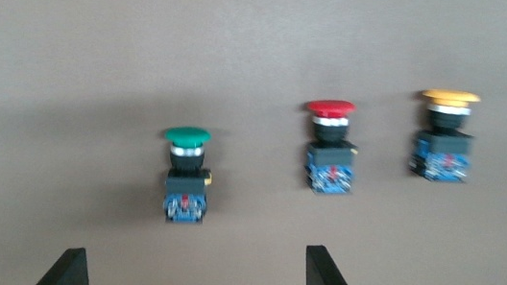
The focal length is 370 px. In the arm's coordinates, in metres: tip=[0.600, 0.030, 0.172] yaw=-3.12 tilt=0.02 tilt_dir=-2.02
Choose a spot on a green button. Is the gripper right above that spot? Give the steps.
Green button: at (187, 187)
Going straight down, the gripper lands at: (205, 165)
Error right in the picture ≈ -0.015 m
Error up in the picture ≈ -0.013 m
Picture right, in the arm's axes = (cos(yaw), sin(yaw)) = (cos(-3.12), sin(-3.12)) = (-1.000, -0.022)
Picture up, in the arm's axes = (-sin(yaw), cos(yaw)) = (0.022, -1.000)
Move = error right × picture right + error up × picture up = -0.015 × (-1.000, -0.022) + (-0.013) × (0.022, -1.000) = (0.015, 0.013) m
Goal = tip + move = (0.600, 0.030) + (0.015, 0.013) = (0.615, 0.043) m
Length of the move = √(0.015² + 0.013²) = 0.01985 m
Lined up (within 0.02 m)? 0.01985 < 0.02, so yes
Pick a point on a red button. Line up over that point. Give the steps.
Red button: at (330, 156)
Going straight down, the gripper lands at: (205, 165)
Error right in the picture ≈ 0.104 m
Error up in the picture ≈ 0.012 m
Picture right, in the arm's axes = (cos(yaw), sin(yaw)) = (cos(-3.12), sin(-3.12)) = (-1.000, -0.022)
Picture up, in the arm's axes = (-sin(yaw), cos(yaw)) = (0.022, -1.000)
Move = error right × picture right + error up × picture up = 0.104 × (-1.000, -0.022) + 0.012 × (0.022, -1.000) = (-0.104, -0.014) m
Goal = tip + move = (0.600, 0.030) + (-0.104, -0.014) = (0.496, 0.016) m
Length of the move = √((-0.104)² + (-0.014)²) = 0.105 m
Lined up before moving (within 0.02 m)? 0.105 ≥ 0.02, so no
